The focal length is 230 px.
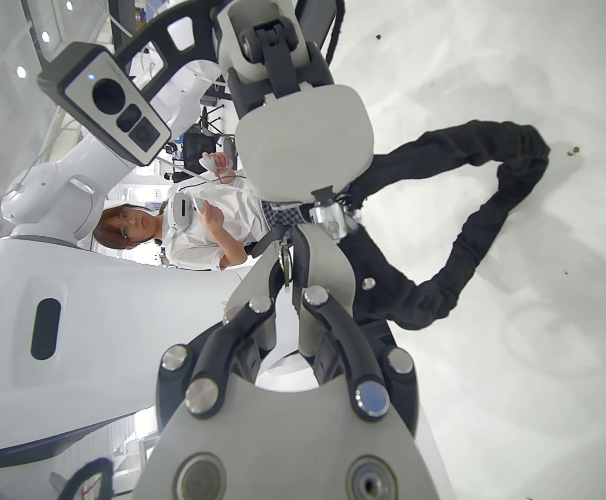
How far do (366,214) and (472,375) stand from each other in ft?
0.86

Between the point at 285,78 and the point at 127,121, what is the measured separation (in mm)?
101

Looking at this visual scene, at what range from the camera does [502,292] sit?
22.0 cm

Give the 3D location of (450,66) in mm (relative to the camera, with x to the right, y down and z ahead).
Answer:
(183, -204, 245)

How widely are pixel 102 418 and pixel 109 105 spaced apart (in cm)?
37.2

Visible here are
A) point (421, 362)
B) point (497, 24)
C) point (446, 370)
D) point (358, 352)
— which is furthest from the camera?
point (421, 362)

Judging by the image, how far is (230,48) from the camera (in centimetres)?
10.3

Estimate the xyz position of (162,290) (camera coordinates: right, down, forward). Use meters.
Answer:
(-0.210, 0.078, 0.355)

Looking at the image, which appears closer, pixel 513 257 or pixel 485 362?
pixel 513 257

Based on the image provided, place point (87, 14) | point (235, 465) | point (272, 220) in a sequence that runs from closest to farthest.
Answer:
point (235, 465), point (272, 220), point (87, 14)

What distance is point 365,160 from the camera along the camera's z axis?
94mm

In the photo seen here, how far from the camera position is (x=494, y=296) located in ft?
0.74

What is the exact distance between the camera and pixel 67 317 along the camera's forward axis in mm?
266

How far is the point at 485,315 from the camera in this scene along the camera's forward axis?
0.772ft

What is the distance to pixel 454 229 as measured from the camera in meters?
0.26

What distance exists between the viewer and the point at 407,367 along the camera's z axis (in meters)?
0.07

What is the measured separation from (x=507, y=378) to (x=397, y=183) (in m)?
0.26

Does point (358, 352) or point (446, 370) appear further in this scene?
point (446, 370)

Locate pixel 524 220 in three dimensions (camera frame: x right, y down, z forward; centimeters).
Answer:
(22.0, -2.0, 19.9)

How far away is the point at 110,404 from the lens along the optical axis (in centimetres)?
27.5

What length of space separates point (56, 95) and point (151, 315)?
0.31 meters

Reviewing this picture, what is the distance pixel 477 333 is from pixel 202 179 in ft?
3.10
